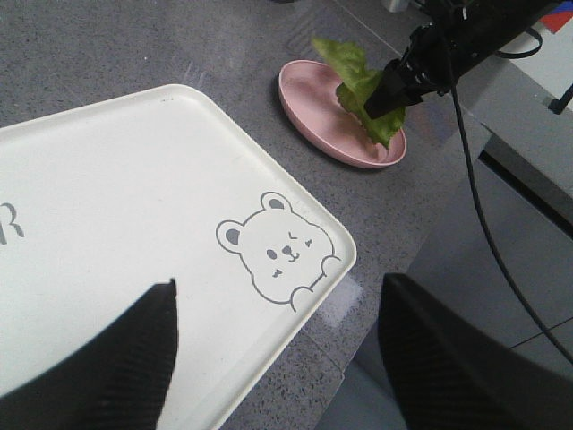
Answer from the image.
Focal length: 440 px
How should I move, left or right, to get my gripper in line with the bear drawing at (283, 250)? Right.
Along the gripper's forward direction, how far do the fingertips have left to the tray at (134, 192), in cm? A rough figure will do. 25 centimeters.
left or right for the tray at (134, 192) Left.
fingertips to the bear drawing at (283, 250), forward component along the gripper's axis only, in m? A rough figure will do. 0.26 meters.
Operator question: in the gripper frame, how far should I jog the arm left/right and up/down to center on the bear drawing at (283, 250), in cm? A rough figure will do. Right 1 centimeter; down 12 centimeters.
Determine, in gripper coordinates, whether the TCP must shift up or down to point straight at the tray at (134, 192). Shift down.
